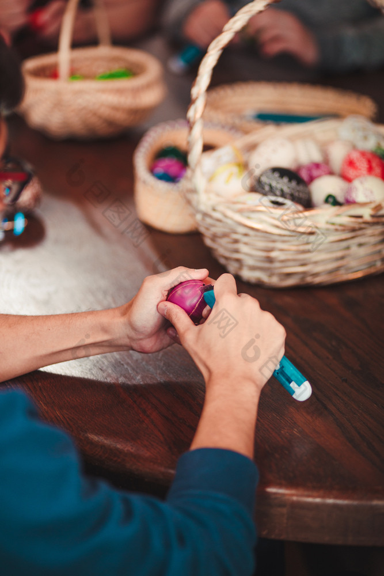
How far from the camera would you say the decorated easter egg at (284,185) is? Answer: 68.3 centimetres
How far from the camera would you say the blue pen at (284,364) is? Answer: 54.9 centimetres
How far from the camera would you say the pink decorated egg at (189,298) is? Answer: 57.1 centimetres
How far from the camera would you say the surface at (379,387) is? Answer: 59.6 centimetres
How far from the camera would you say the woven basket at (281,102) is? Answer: 114.5 centimetres
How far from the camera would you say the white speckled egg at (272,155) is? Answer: 74.6 centimetres
